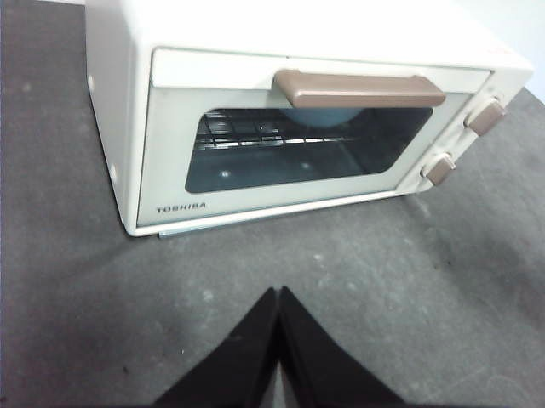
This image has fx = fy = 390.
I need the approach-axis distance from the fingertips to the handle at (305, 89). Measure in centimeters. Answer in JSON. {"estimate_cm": 13.6}
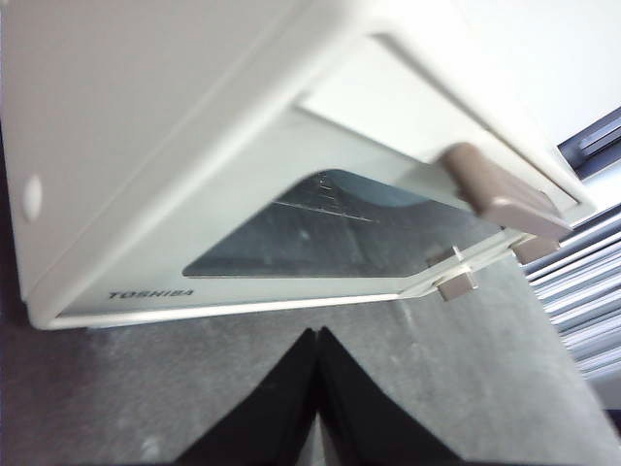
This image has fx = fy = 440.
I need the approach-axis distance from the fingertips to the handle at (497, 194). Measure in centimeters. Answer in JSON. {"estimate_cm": 4.1}
